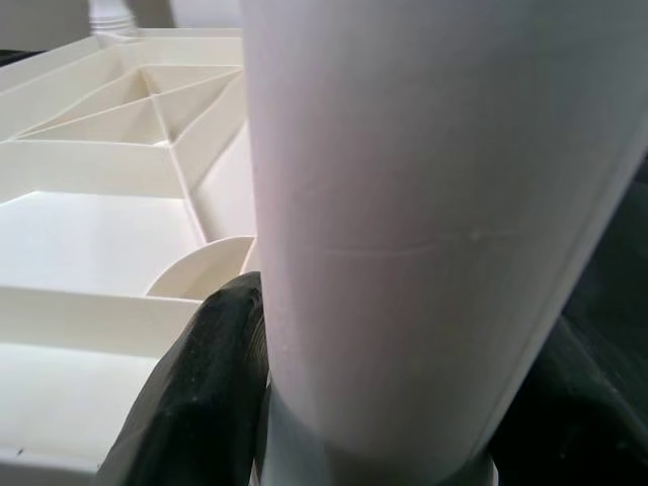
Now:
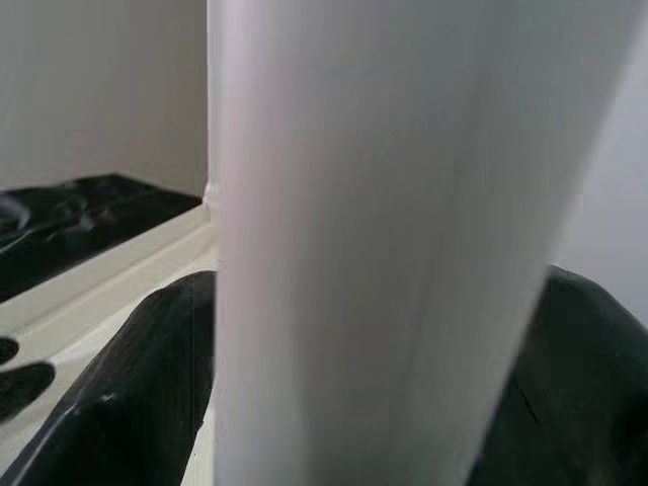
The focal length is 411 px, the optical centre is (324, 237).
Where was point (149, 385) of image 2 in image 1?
on the gripper
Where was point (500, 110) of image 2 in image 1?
out of view
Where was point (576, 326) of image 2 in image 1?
on the gripper
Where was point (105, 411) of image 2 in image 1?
on the gripper
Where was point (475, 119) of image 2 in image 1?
out of view
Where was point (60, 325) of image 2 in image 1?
out of view
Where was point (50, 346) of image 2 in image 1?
out of view
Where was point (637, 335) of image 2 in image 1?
on the gripper
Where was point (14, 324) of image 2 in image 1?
out of view
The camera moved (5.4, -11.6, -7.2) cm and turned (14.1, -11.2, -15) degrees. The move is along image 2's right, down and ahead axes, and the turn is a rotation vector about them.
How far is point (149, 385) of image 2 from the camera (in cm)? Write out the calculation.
Same point in image 1: it moves with the camera, so can't triangulate
Depth ≈ 6.1 cm
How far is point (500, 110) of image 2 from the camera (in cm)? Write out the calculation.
Same point in image 1: out of view, so can't triangulate
Depth ≈ 5.0 cm
